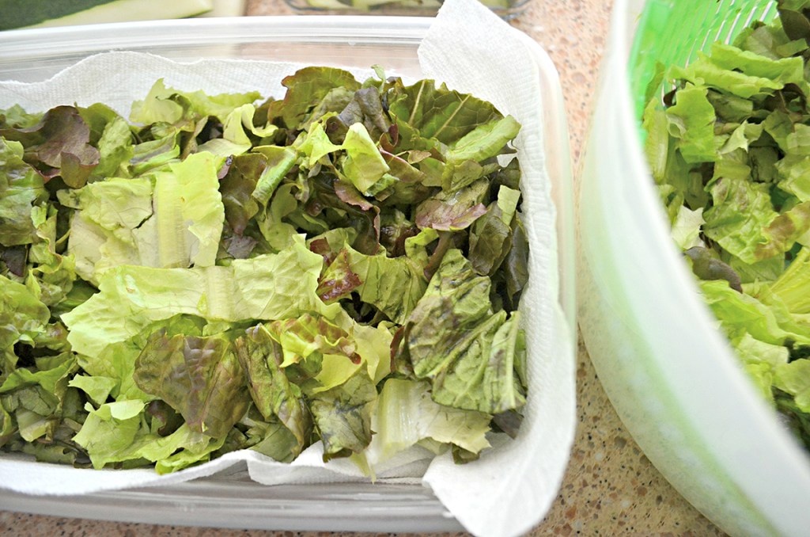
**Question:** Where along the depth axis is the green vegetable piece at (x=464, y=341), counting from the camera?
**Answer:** 36.5 centimetres.

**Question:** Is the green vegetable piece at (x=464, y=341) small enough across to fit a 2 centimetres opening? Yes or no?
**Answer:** No.

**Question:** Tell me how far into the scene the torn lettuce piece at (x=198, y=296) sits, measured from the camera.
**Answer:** 39.4 centimetres.

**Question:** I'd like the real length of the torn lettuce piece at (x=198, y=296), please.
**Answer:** 11.5 centimetres.

